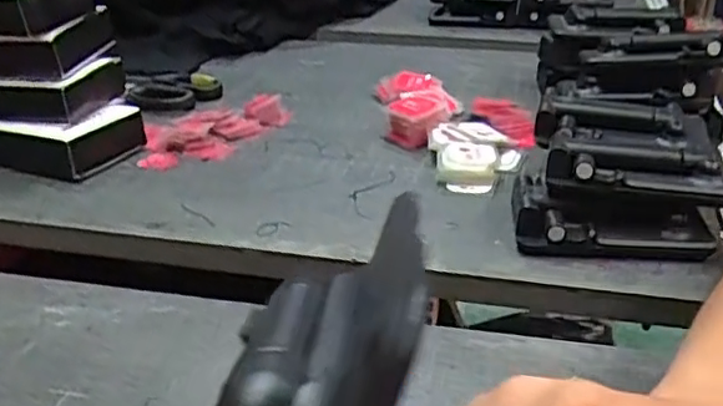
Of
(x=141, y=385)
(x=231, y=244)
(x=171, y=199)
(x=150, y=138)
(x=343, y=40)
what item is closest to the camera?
(x=141, y=385)

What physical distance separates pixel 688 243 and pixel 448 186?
0.506ft

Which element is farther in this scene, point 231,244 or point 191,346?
point 231,244

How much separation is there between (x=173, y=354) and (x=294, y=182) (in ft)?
0.59

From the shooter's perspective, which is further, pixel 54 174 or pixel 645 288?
pixel 54 174

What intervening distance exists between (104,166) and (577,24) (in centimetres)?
38.5

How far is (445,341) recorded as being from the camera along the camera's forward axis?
1.059ft

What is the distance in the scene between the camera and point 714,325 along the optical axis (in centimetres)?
22.8

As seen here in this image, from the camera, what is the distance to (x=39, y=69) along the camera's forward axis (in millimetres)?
486

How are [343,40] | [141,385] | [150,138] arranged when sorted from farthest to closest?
[343,40] > [150,138] > [141,385]

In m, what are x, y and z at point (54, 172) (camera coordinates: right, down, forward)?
(-0.202, -0.020, 0.484)

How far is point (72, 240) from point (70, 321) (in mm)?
93

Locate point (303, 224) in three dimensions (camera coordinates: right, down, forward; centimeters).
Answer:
(-3.4, 1.3, 42.3)

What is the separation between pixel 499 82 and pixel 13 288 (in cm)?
47.1

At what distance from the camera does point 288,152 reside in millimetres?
523

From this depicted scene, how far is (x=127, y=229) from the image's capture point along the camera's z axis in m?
0.42

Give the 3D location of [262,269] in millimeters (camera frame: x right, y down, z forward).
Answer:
(-56, 38, 404)

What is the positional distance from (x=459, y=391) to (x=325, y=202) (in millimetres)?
186

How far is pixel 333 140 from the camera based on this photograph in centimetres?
54.0

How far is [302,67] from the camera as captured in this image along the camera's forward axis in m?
0.72

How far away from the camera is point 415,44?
79.3 cm

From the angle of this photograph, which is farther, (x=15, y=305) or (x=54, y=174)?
(x=54, y=174)

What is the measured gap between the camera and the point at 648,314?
350mm
